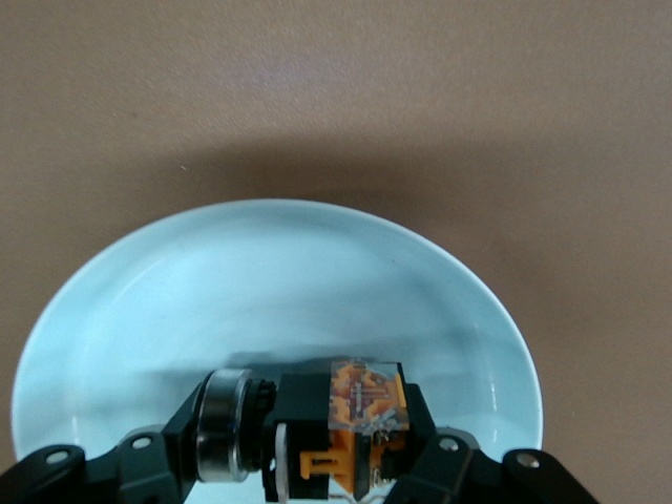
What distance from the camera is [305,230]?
131 mm

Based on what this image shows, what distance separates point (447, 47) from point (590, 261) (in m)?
0.09

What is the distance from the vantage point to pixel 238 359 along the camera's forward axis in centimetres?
14.8

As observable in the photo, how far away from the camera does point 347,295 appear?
0.14m

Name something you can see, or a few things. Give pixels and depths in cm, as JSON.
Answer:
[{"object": "orange switch", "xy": [352, 425], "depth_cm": 11.4}]

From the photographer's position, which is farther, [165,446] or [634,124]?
[634,124]

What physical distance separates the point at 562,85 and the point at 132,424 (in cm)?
19.3

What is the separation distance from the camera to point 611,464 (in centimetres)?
17.4

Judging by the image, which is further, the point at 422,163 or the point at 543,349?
the point at 543,349

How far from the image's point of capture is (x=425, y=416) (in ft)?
0.42

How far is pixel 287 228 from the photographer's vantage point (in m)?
0.13

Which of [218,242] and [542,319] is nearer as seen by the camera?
[218,242]

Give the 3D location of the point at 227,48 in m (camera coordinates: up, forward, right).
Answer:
(0.063, 0.123, -0.034)

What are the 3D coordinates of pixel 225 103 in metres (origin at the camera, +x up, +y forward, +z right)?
(0.047, 0.128, -0.036)

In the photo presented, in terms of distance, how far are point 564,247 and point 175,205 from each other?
5.40 inches

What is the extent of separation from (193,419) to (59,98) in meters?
0.11

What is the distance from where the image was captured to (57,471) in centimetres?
9.9

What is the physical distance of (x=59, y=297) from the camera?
0.12 m
